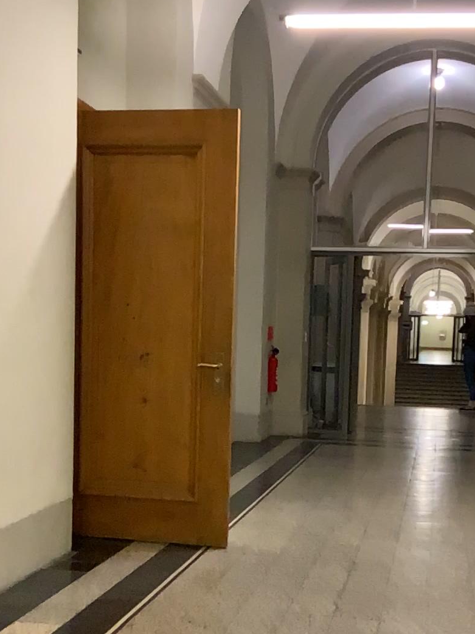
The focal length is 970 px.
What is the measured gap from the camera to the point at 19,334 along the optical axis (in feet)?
14.7

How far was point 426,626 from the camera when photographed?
12.5ft

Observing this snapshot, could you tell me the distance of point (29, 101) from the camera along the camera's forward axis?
15.0 feet

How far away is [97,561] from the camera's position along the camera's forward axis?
4.69 meters

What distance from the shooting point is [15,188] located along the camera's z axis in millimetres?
4415

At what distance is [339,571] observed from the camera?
466 centimetres

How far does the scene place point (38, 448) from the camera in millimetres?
4701
